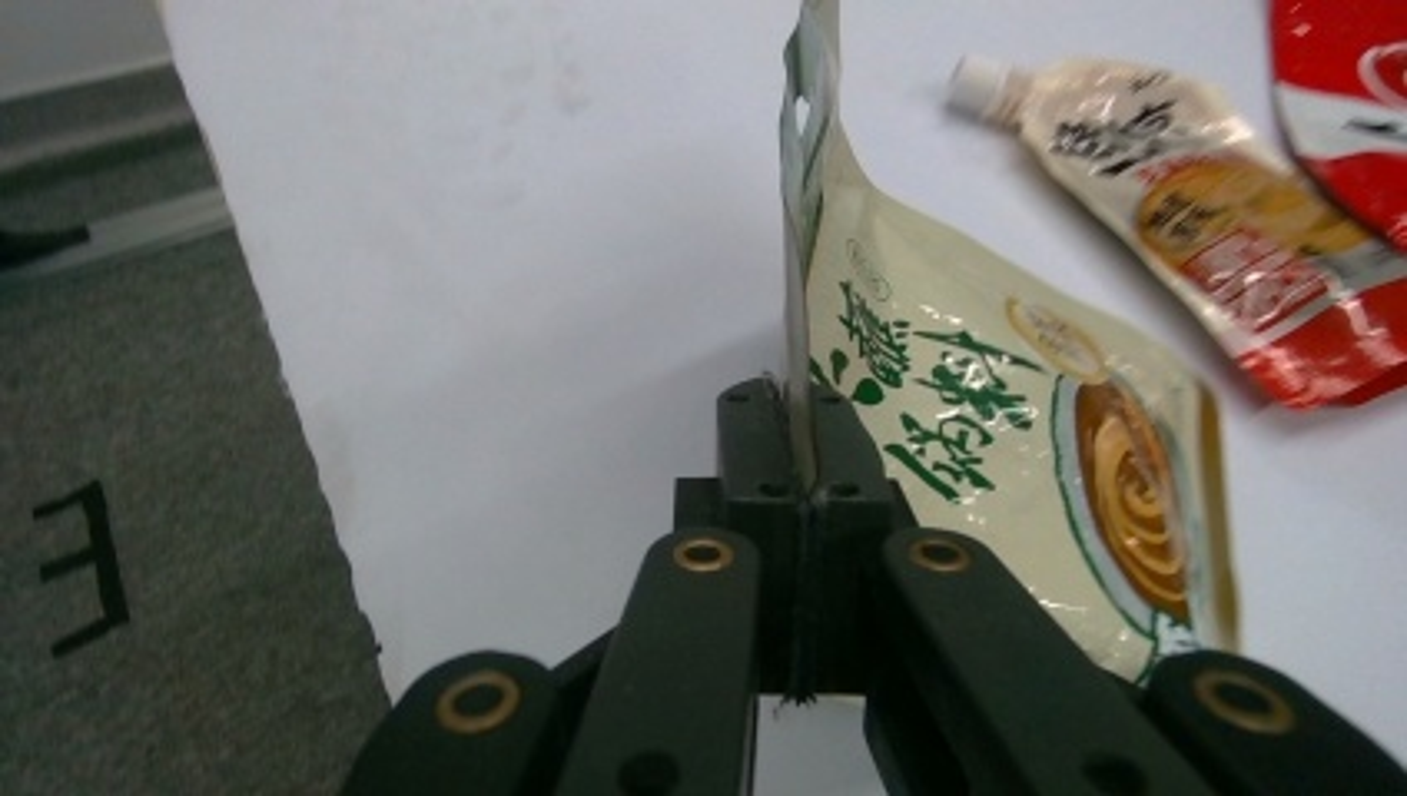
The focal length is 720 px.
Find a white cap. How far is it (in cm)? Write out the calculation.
Location: (980, 84)
Edge pixels: (949, 83), (1009, 91)
Size in the image = sqrt((1009 - 949)^2 + (91 - 83)^2) = 61 px
Actual size ≈ 2.1 cm
Depth = focal length * actual size / size in the image = 720 * 2.1 / 61 = 24.8 cm
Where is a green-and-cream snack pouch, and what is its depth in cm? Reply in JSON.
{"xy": [1023, 475], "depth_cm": 17.4}
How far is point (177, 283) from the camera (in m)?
1.03
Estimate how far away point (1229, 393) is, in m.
0.20
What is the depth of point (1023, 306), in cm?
21.1
